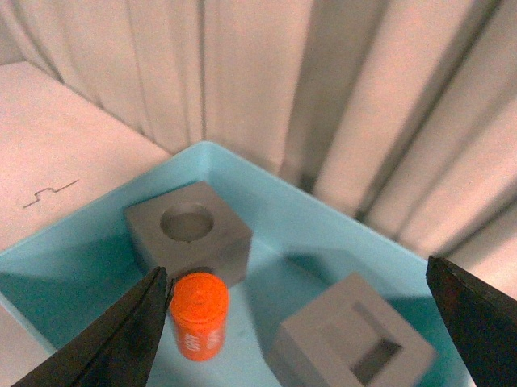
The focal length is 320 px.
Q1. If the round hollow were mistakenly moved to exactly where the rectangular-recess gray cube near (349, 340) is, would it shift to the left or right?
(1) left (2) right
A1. (2) right

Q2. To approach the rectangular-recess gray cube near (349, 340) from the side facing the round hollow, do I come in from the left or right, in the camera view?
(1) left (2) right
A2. (1) left

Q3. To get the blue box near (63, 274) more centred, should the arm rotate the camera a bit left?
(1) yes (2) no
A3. (1) yes

